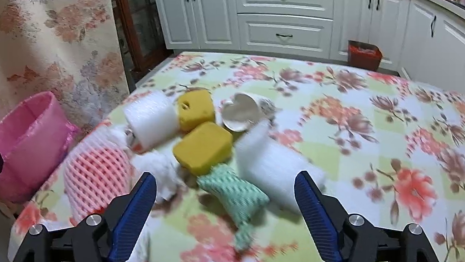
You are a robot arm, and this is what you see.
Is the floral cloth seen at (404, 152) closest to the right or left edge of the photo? right
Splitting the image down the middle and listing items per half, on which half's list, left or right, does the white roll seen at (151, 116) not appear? right
